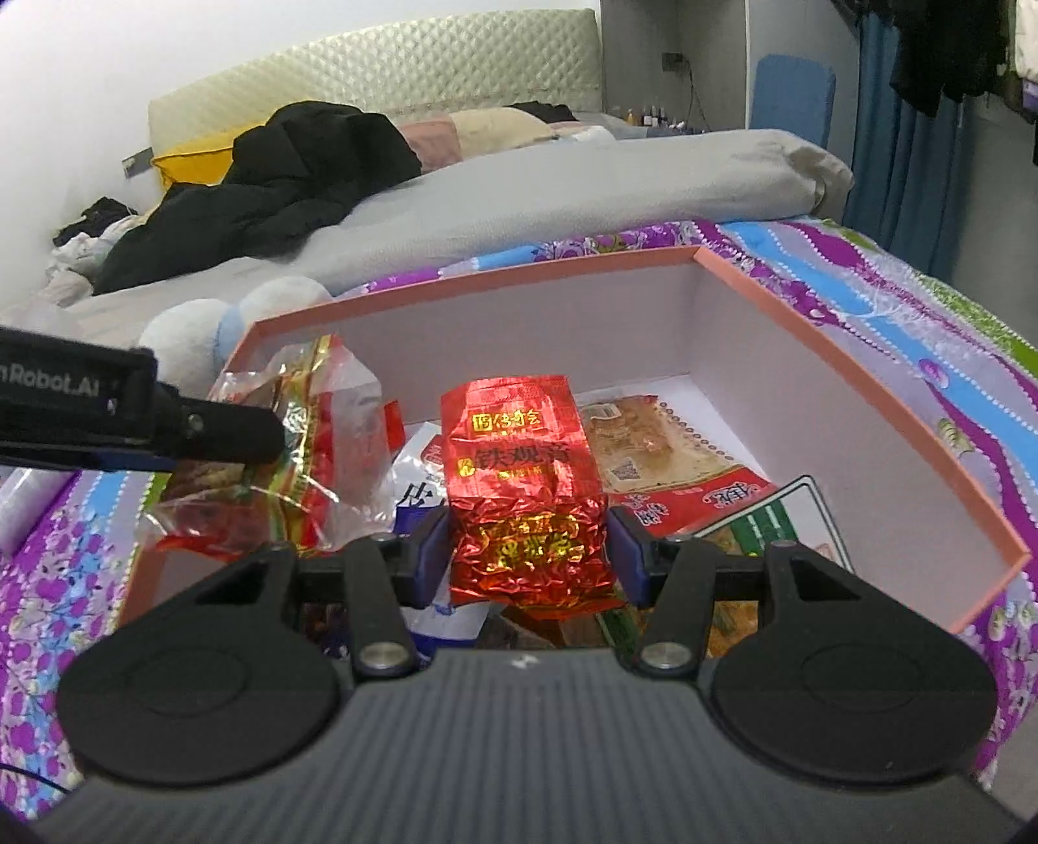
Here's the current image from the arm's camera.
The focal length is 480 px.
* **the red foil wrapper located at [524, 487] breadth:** 46 mm
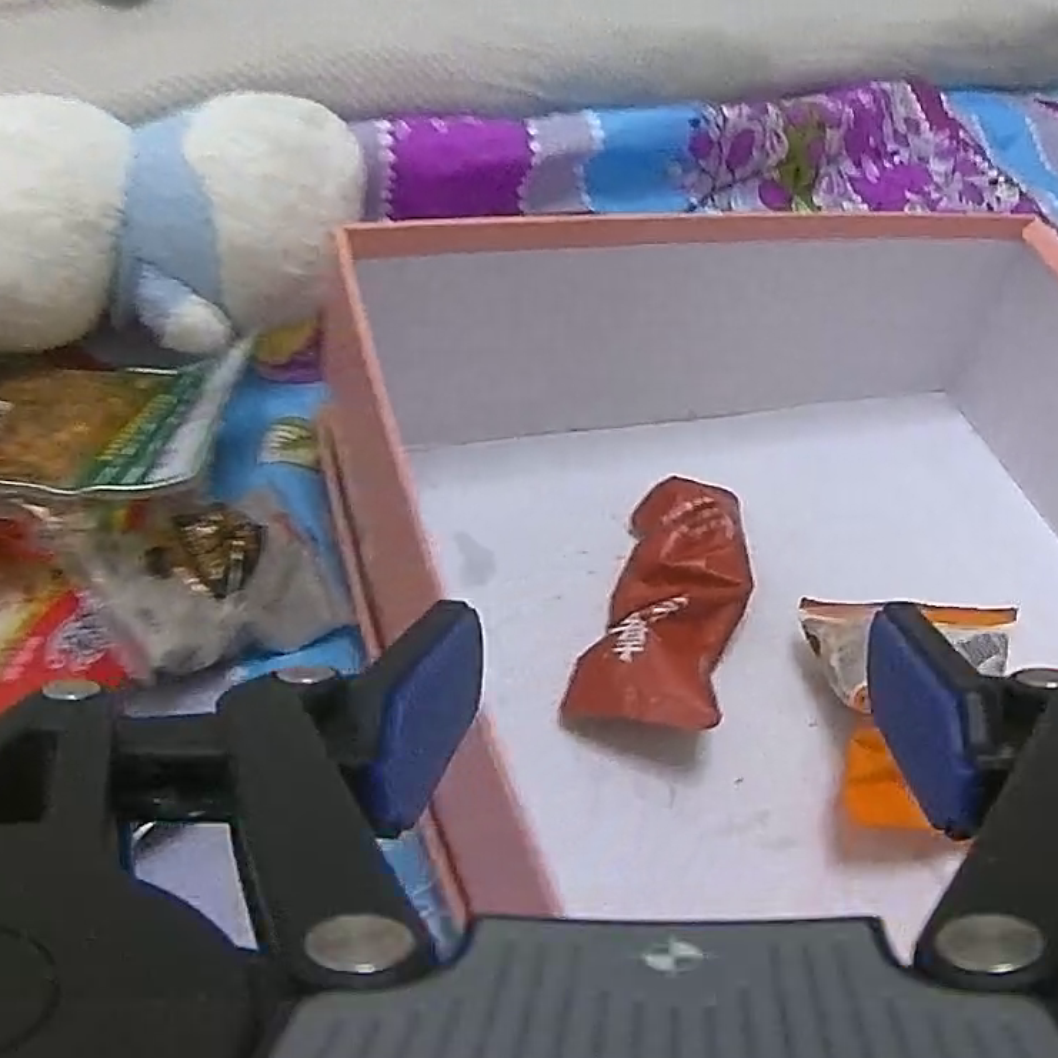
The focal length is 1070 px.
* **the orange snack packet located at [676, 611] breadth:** 49 mm
